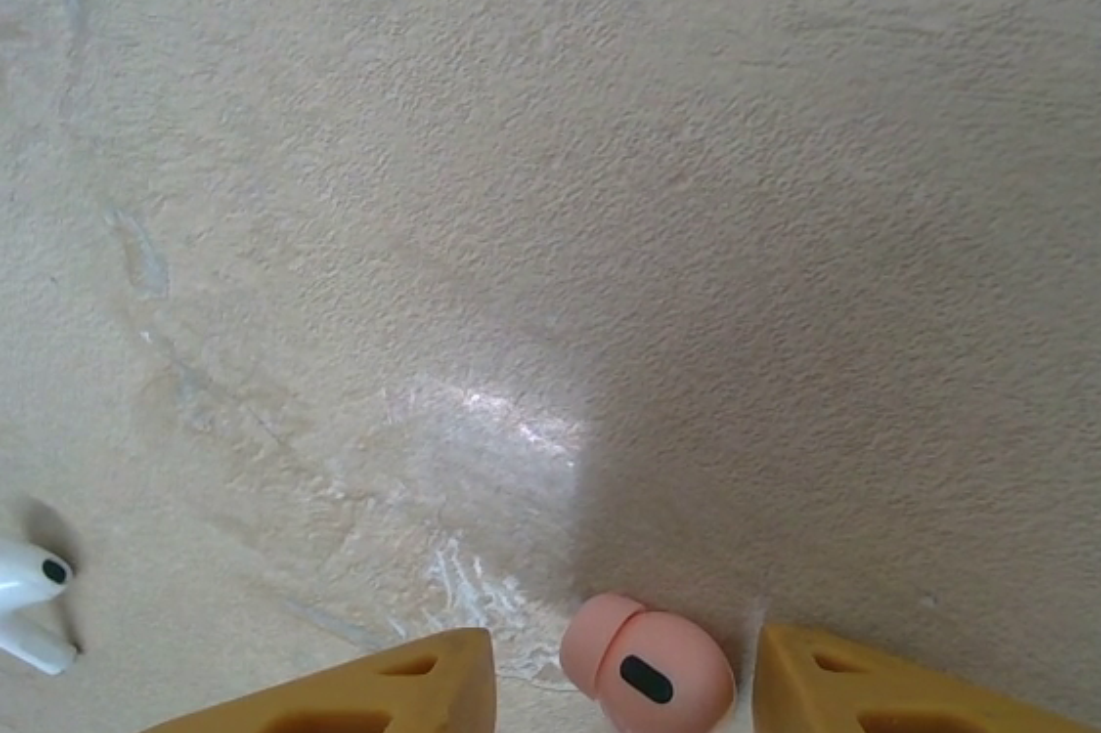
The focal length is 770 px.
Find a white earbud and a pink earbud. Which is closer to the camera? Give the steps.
White earbud: at (36, 575), depth ≈ 14.2 cm
Pink earbud: at (654, 671), depth ≈ 8.7 cm
Comparison: 8.7 < 14.2
Answer: pink earbud
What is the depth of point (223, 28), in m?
0.095
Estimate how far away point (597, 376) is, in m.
0.090
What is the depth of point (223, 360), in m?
0.114
